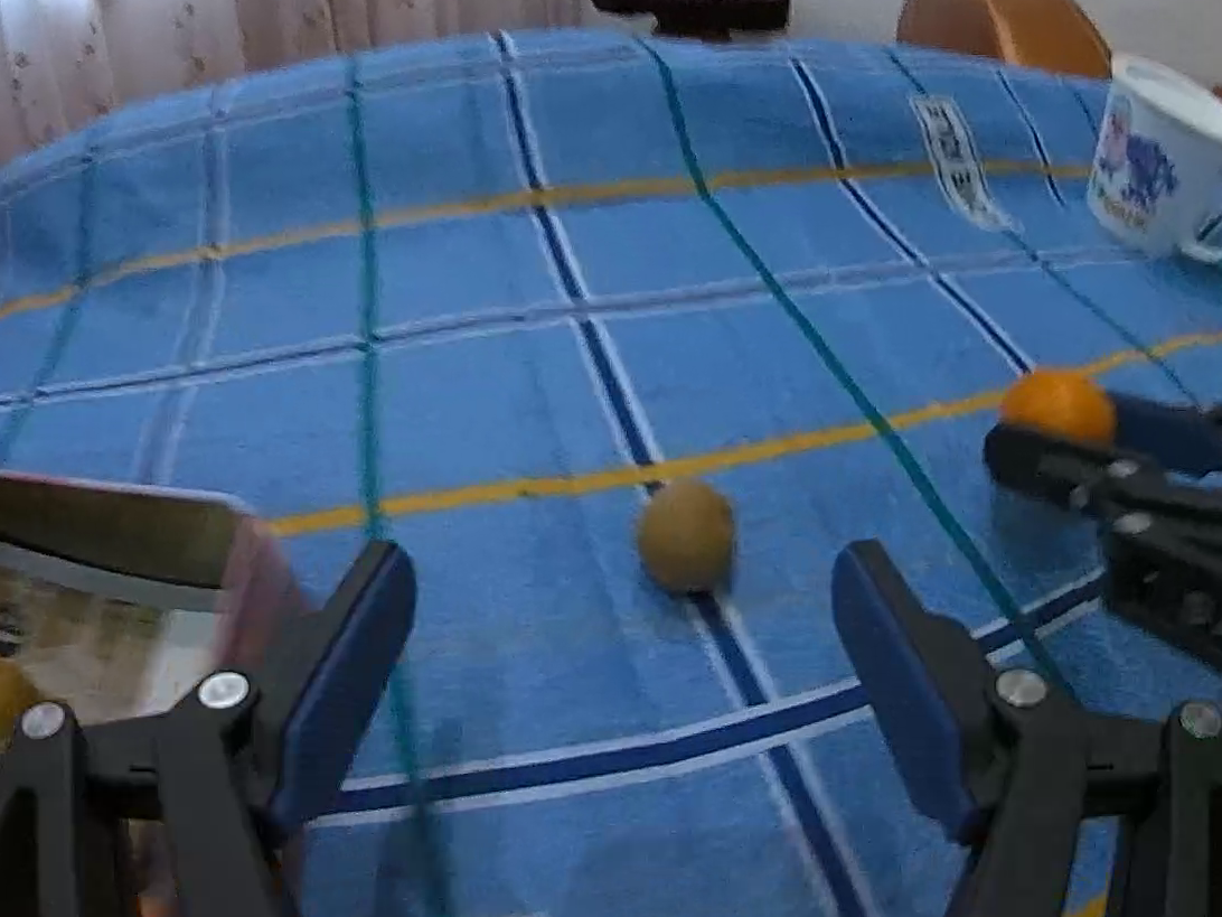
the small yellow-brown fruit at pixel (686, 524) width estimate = 2.3 cm
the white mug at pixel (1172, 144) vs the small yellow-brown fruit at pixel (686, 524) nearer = the small yellow-brown fruit
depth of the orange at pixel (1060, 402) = 15.7 cm
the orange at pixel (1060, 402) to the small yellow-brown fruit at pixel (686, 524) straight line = 10.7 cm
